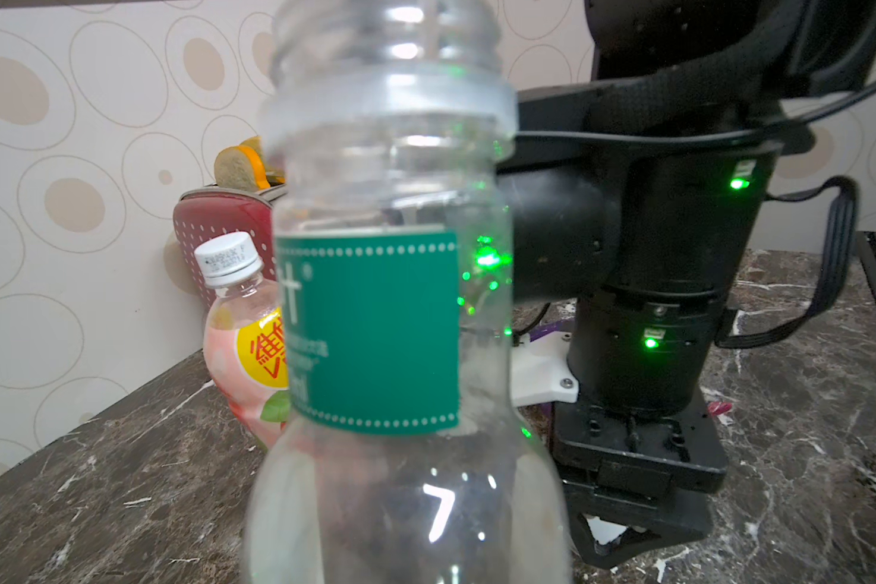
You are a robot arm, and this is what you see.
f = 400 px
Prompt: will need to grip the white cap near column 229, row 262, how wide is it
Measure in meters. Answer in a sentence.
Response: A grasp on the white cap near column 229, row 262 requires a jaw opening of about 0.030 meters.

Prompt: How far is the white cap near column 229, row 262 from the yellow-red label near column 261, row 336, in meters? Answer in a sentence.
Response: The segment joining the white cap near column 229, row 262 and the yellow-red label near column 261, row 336 has a length of 0.040 meters.

